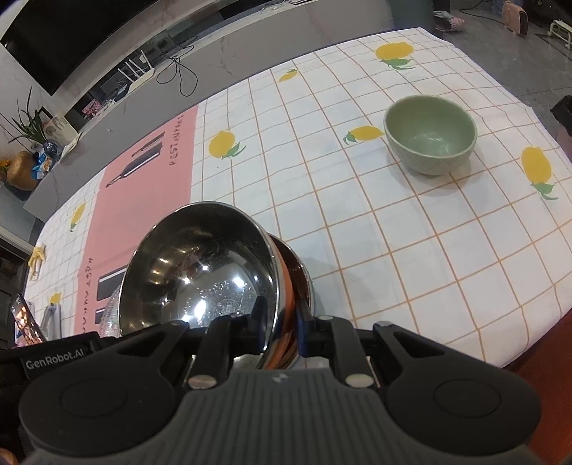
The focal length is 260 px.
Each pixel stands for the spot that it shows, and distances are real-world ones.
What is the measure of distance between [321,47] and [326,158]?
1354 millimetres

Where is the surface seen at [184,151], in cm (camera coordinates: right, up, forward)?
(-17.2, 15.9, 43.7)

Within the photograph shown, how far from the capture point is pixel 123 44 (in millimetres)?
1105

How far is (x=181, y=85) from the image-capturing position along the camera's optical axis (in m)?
1.251

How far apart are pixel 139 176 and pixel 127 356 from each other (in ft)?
1.627

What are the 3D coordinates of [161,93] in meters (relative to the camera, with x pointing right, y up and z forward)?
(-0.690, 0.845, 1.258)

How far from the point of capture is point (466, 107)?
0.268 meters

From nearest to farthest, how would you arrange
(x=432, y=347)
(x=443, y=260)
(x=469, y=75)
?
(x=432, y=347)
(x=443, y=260)
(x=469, y=75)

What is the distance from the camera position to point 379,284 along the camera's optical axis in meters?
0.227

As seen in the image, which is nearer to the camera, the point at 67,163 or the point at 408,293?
the point at 408,293

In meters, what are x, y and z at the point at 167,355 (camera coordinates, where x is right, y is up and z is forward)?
(-0.033, -0.032, 0.067)

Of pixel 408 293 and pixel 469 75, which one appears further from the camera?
pixel 469 75

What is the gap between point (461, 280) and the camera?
0.648 feet

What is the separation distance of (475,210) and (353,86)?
26.9 centimetres

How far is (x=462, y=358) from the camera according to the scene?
5.8 cm

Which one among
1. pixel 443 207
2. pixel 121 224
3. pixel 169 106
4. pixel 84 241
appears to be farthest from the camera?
pixel 169 106

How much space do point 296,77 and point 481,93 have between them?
319mm

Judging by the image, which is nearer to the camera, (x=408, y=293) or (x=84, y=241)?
(x=408, y=293)

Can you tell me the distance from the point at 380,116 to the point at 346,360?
33.5 centimetres

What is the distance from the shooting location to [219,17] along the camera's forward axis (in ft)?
3.928

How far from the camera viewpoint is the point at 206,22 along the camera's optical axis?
1.198m

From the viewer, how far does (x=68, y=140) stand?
142.7 centimetres

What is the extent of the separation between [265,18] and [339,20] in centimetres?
40.5
